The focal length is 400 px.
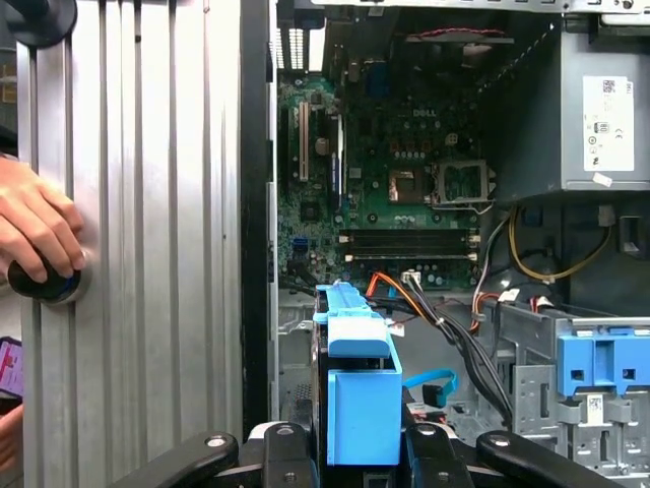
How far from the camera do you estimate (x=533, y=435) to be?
325mm

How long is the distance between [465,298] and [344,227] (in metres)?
0.166

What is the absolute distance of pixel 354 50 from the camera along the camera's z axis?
0.398 meters

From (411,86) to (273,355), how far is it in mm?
336

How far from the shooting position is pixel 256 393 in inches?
11.88

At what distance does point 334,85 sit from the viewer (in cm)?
45.9

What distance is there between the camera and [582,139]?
328mm

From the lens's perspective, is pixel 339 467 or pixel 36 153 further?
pixel 36 153

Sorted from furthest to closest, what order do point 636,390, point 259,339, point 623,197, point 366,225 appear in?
point 366,225
point 623,197
point 636,390
point 259,339

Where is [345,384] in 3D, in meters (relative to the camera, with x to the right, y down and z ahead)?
(0.006, 0.037, 0.110)

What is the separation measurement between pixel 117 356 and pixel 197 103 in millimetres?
312

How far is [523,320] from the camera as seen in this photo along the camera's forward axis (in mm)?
374

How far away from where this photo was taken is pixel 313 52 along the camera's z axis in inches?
16.10

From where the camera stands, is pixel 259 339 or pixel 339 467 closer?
pixel 339 467

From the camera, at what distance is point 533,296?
0.466 meters

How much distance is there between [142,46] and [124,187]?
16.8 centimetres

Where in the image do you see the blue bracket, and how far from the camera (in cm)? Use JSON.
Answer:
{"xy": [358, 391], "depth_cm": 11.0}

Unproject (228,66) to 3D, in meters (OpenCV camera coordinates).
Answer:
(-0.112, -0.215, 0.474)
